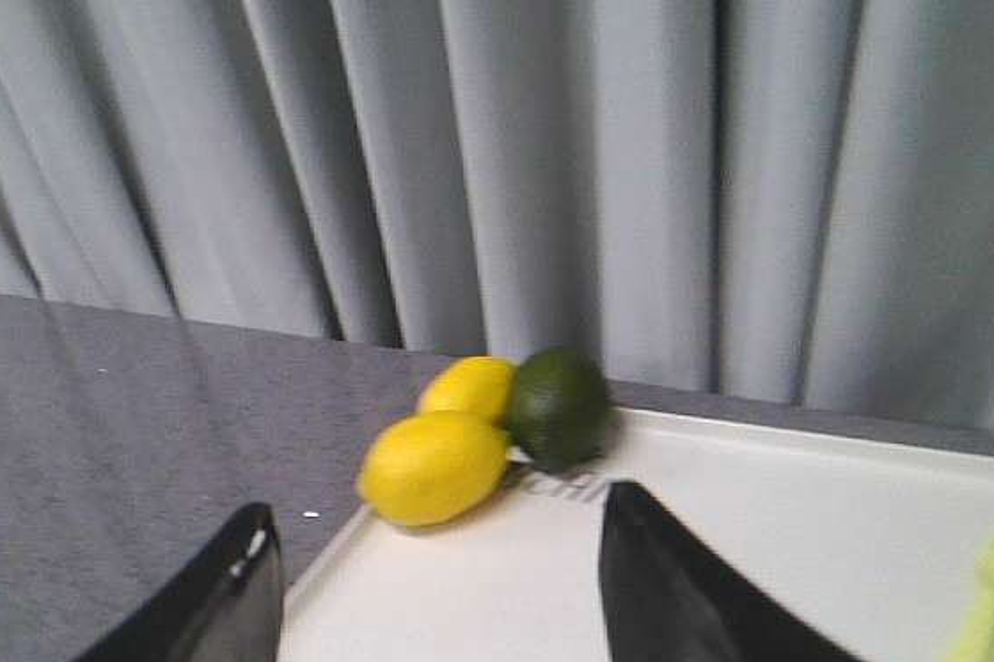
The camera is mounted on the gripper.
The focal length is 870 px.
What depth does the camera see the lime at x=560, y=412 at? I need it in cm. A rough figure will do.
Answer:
52cm
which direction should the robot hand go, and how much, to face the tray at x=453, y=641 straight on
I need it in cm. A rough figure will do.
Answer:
1cm right; 24cm down
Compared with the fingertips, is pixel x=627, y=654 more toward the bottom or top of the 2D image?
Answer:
bottom
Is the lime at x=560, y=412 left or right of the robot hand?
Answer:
right
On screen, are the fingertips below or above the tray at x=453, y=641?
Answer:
above
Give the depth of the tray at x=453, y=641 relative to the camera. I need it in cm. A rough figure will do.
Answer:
45cm
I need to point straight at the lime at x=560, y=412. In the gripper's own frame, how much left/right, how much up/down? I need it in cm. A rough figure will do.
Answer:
7cm right; 16cm down
